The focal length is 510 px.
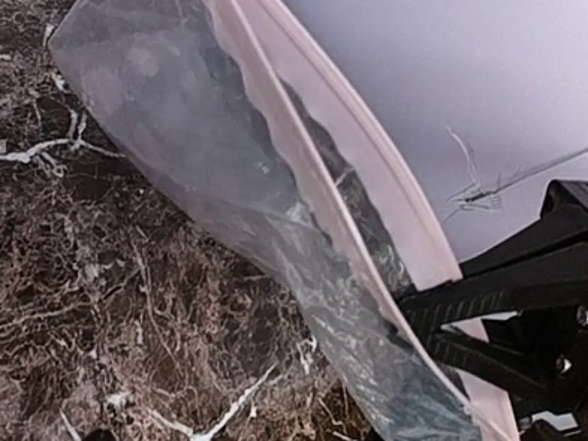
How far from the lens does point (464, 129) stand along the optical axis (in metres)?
0.65

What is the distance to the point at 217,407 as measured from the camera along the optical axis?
34.1 cm

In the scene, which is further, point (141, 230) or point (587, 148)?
point (587, 148)

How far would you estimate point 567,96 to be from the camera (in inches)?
22.35

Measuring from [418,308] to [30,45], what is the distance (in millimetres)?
316

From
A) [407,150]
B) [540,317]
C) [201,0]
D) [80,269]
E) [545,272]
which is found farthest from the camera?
[407,150]

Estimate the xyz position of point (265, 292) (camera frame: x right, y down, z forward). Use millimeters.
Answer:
(-24, 60, 424)

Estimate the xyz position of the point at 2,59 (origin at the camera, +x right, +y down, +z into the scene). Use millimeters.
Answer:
(-197, -105, 295)

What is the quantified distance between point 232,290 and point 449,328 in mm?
252

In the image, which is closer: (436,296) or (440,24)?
(436,296)

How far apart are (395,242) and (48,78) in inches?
11.35

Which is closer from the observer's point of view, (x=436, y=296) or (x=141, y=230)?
(x=436, y=296)

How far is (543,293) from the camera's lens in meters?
0.14

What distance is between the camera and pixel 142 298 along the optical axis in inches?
12.93

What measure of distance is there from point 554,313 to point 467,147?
0.53 metres

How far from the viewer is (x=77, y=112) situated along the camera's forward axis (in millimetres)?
334

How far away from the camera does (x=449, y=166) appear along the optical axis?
67.3 cm

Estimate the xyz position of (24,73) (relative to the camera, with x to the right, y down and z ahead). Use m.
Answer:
(-0.184, -0.097, 0.307)

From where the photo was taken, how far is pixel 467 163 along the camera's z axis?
66.0cm

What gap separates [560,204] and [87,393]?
0.866 feet

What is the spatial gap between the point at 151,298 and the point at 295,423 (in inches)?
6.20

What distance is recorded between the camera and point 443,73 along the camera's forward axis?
2.105 feet

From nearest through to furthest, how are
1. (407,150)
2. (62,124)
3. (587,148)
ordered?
1. (62,124)
2. (587,148)
3. (407,150)
